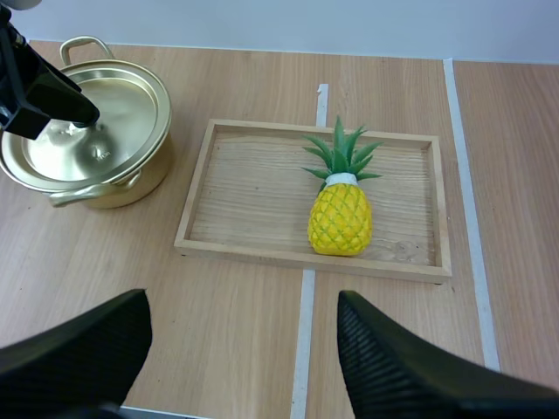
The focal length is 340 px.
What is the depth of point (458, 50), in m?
0.439
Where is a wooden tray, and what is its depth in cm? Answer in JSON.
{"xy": [251, 195], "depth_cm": 36.6}
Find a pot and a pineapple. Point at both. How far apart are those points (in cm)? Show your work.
Pot: at (107, 165), depth ~ 31.6 cm
Pineapple: at (341, 222), depth ~ 28.8 cm
Difference in the image plane ~ 21.9 cm
Depth difference = 31.6 - 28.8 = 2.8 cm
Straight-line distance = sqrt(difference in the image plane**2 + depth difference**2) = sqrt(21.9**2 + 2.8**2) = 22.1 cm
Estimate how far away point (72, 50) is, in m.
0.492
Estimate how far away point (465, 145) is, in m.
0.393
